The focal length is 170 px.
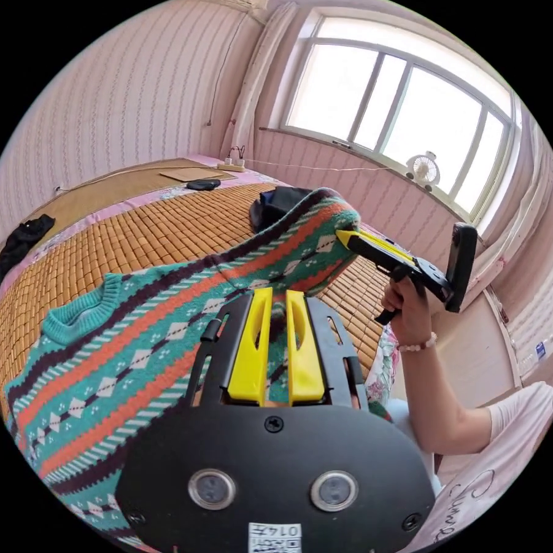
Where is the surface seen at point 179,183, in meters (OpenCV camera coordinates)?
(-0.558, -0.542, 0.830)

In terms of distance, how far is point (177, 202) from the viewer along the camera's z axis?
64.9 centimetres

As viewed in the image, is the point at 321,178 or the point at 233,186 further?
the point at 321,178

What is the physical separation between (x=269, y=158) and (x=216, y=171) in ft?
3.187

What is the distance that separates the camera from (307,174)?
1649 mm

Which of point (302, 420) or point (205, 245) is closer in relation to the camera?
point (302, 420)

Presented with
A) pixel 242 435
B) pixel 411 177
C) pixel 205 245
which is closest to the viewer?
pixel 242 435

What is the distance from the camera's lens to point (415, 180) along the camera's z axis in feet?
3.472

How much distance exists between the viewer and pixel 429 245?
1.189 meters

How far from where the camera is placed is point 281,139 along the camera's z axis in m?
1.617

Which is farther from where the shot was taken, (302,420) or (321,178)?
(321,178)

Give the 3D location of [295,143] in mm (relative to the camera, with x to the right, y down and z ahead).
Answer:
(196, -1444, 1561)

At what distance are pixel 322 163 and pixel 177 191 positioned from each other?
1.420m

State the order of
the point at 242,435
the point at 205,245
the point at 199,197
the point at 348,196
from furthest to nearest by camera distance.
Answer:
the point at 348,196 > the point at 199,197 > the point at 205,245 > the point at 242,435

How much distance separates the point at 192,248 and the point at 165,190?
1.901 feet

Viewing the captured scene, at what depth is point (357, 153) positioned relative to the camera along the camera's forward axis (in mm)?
1276

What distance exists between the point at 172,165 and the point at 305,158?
1301 mm

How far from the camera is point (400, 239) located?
1359 millimetres

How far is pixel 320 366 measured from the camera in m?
0.069

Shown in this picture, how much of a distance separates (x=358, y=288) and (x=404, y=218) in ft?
4.331

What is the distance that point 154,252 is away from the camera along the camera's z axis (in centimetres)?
40.6

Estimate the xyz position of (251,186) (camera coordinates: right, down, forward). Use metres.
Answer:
(-0.157, -0.560, 0.988)

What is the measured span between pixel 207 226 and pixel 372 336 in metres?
0.592
